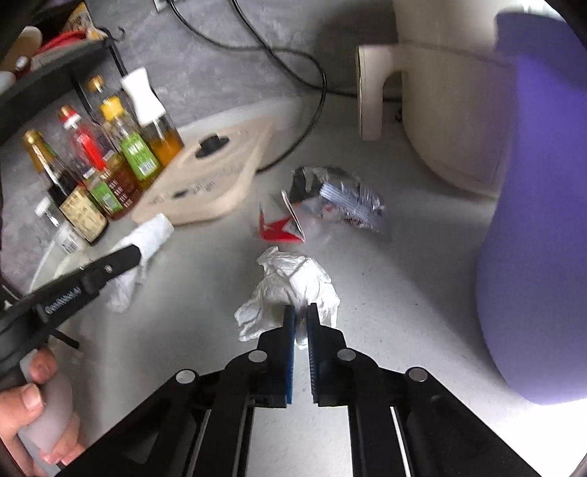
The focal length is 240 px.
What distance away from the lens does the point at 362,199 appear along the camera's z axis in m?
0.16

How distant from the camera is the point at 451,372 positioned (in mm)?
99

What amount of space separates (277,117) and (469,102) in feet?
0.98

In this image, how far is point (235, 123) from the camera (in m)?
0.37

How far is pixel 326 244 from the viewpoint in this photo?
0.607ft

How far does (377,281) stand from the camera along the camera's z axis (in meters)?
0.15

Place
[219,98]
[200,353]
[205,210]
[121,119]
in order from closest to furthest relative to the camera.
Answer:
[200,353]
[205,210]
[121,119]
[219,98]

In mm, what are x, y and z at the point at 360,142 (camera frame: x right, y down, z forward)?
(86, -125, 280)

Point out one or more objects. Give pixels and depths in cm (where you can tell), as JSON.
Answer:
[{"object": "crumpled silver foil packet", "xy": [340, 202], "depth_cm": 15.2}, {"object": "crumpled white plastic wrapper", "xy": [291, 290], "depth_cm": 11.6}, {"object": "purple bin", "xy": [547, 217]}, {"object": "red wrapper", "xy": [277, 227], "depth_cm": 20.8}]

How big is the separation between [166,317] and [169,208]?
0.406ft

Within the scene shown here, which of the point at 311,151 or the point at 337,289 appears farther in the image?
the point at 311,151

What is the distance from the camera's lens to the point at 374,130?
0.761 feet

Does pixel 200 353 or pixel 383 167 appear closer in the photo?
pixel 200 353

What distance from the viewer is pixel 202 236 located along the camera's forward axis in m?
0.23

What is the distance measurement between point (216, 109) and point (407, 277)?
1.313ft

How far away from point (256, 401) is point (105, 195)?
39.5 centimetres

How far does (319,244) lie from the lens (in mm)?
187

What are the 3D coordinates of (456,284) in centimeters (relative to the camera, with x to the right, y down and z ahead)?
(11.5, 3.1, 13.4)
